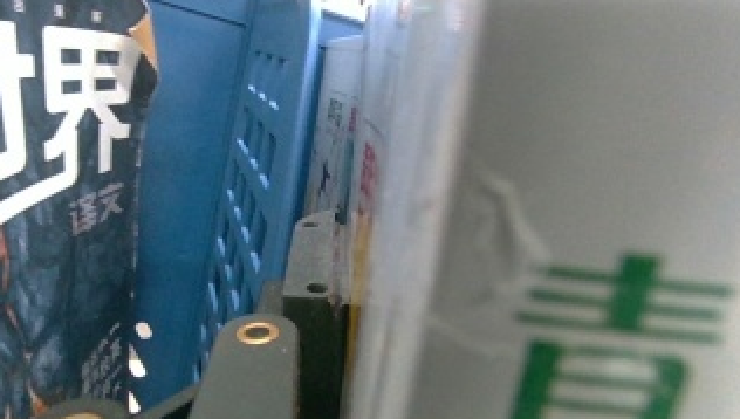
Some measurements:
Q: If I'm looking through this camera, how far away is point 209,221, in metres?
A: 0.19 metres
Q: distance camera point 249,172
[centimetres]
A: 15 centimetres
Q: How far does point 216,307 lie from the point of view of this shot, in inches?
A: 7 inches
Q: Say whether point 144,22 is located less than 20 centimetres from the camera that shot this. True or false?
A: true
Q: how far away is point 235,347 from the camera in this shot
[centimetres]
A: 7 centimetres
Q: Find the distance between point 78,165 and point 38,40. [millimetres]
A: 35 millimetres
